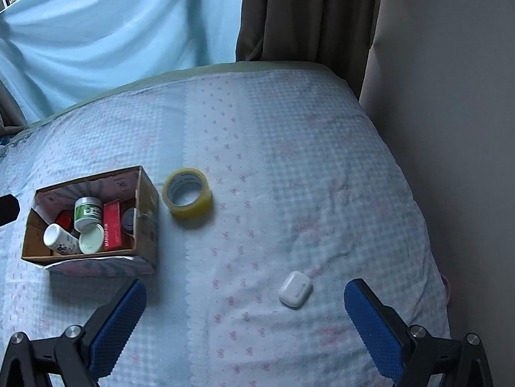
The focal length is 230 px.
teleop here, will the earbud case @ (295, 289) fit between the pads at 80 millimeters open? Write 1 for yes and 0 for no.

1

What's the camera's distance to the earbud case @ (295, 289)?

369 millimeters or so.

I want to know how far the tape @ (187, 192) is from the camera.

Somewhere near 485 millimeters.

